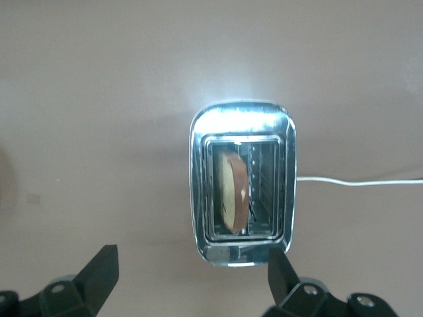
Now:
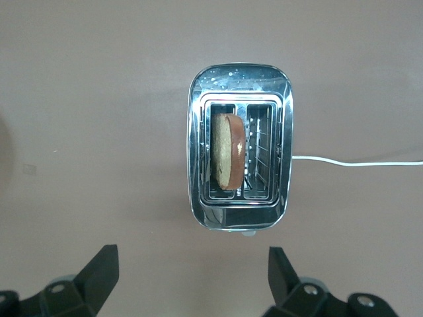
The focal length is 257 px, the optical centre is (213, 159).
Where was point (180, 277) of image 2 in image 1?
[186, 298]
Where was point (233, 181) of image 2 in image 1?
[238, 224]
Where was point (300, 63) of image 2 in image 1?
[301, 85]
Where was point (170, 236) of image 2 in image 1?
[176, 259]
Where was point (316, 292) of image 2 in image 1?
on the gripper
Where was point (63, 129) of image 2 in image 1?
[64, 158]
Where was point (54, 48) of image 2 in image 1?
[52, 78]
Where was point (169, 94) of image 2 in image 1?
[170, 120]
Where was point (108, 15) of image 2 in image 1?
[105, 43]
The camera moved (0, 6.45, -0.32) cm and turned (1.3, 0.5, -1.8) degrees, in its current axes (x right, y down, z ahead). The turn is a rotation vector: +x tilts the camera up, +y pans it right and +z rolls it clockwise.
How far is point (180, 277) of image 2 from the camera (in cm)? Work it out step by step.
In image 1: (186, 298)
Lens distortion: small
Without the rotation = (186, 298) rotated by (-1.3, -0.5, 1.8) degrees = (179, 305)
Disparity in y = 305 - 277 = 28 px
Pixels from centre = 305 - 159 = 146 px
Depth = (focal length * move down - pixels from centre * move ahead) / disparity = (257 * 6.45 - 146 * (-0.32)) / 28 = (1657.65 - (-46.72)) / 28 = 1704.37 / 28 = 60.9 cm
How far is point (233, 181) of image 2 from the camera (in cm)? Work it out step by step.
In image 1: (238, 224)
Lens distortion: small
Without the rotation = (238, 224) rotated by (-1.3, -0.5, 1.8) degrees = (234, 231)
Disparity in y = 231 - 181 = 50 px
Pixels from centre = 231 - 159 = 72 px
Depth = (focal length * move down - pixels from centre * move ahead) / disparity = (257 * 6.45 - 72 * (-0.32)) / 50 = (1657.65 - (-23.04)) / 50 = 1680.69 / 50 = 33.6 cm
